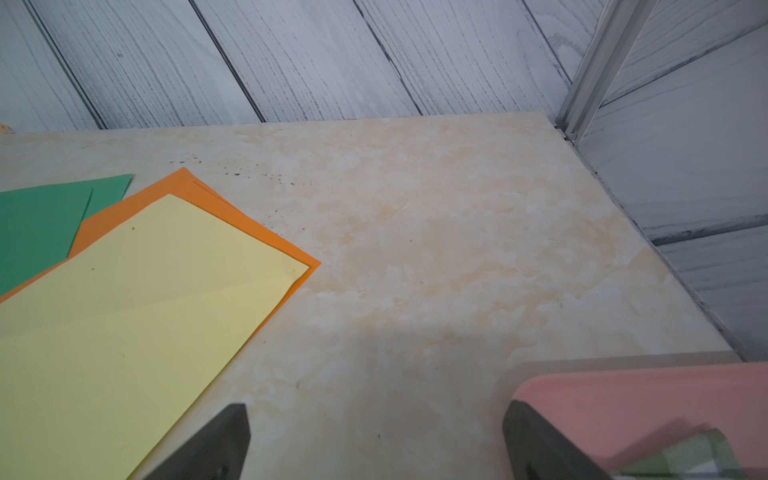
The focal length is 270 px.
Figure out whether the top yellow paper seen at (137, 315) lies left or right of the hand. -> left
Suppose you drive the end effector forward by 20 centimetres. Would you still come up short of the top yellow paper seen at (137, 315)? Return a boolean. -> False
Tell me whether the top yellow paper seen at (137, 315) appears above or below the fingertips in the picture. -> Above
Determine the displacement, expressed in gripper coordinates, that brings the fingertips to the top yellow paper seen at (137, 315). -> 17.6 centimetres to the left, 3.6 centimetres down, 9.0 centimetres forward
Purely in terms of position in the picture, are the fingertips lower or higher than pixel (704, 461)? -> Higher
